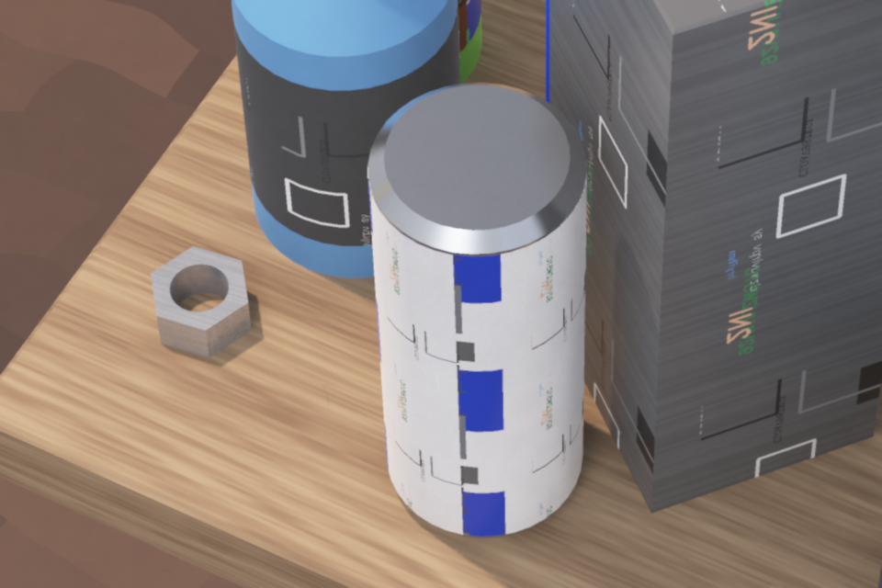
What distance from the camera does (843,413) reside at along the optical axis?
0.927 metres

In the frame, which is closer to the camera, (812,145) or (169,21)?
(812,145)

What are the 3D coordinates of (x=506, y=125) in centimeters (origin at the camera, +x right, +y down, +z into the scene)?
(1.6, -4.1, 83.9)

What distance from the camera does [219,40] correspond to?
6.488 feet

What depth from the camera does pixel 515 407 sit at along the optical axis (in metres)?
0.875

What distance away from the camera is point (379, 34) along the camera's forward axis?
0.901m

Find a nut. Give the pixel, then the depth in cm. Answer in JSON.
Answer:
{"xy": [198, 279], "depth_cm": 97.3}

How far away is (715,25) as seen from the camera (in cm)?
77.4

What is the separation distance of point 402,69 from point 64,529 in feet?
2.978

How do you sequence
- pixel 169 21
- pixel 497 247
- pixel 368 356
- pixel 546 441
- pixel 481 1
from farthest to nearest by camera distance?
pixel 169 21 > pixel 481 1 > pixel 368 356 > pixel 546 441 > pixel 497 247

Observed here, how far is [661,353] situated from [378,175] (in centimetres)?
9.1

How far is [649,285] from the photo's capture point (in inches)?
33.78

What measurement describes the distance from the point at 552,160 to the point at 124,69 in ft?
3.796

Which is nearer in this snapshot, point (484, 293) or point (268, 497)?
point (484, 293)

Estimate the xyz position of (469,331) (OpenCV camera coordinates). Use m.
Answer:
(0.007, 0.009, 0.846)

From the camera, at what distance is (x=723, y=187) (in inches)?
32.46

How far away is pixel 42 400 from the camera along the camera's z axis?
0.958 m

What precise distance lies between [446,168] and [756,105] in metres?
0.078
